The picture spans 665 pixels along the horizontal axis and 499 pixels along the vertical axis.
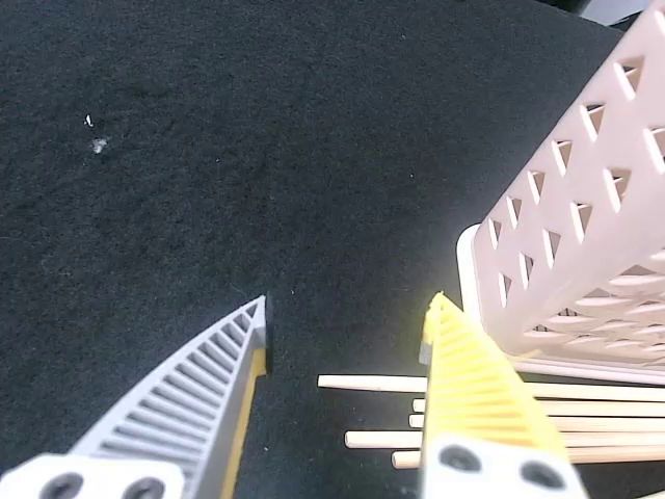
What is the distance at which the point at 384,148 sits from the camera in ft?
0.85

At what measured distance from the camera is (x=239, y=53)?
284 mm

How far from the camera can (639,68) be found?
12.6cm

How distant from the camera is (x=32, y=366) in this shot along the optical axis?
173 millimetres

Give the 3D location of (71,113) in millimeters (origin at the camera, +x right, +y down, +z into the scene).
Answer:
(-126, -65, 240)

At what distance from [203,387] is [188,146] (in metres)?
0.17

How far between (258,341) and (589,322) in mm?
117

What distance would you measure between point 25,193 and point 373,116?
7.09 inches

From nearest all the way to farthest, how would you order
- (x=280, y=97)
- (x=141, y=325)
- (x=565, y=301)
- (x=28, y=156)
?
(x=565, y=301) < (x=141, y=325) < (x=28, y=156) < (x=280, y=97)

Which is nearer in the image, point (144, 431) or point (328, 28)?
point (144, 431)

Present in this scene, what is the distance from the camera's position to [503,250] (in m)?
0.18

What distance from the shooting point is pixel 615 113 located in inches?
5.17

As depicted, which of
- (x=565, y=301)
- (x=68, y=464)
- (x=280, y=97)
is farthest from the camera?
(x=280, y=97)

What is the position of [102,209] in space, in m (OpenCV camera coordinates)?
(-0.098, -0.015, 0.213)

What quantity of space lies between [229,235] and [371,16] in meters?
0.20

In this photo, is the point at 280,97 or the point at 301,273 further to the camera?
the point at 280,97

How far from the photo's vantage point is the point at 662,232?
0.12 metres

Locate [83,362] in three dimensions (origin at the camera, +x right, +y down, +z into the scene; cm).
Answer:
(-8.8, 4.4, 17.7)

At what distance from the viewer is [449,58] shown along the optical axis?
0.31 metres

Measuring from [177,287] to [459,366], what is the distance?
0.14m

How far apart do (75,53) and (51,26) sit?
0.092ft

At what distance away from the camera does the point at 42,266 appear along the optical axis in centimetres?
19.4

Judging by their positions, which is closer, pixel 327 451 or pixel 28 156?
pixel 327 451
